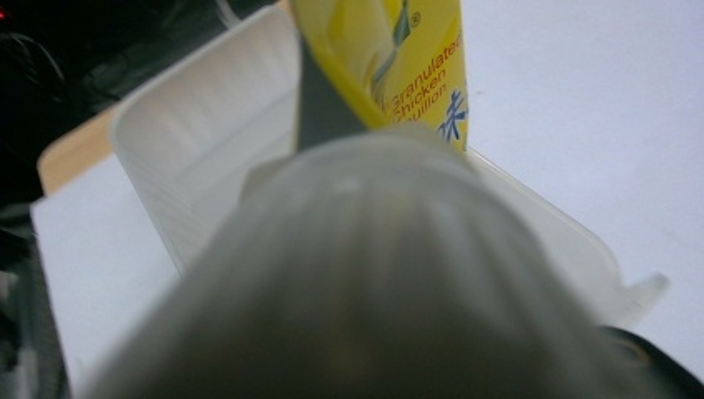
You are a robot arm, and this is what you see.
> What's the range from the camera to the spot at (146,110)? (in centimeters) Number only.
20.8
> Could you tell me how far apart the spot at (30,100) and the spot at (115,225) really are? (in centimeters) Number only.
126.3
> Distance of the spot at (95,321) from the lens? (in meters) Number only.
0.243
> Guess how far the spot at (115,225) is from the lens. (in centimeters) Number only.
28.0
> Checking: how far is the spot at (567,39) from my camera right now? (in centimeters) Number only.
27.7
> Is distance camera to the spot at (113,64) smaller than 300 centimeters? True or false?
true
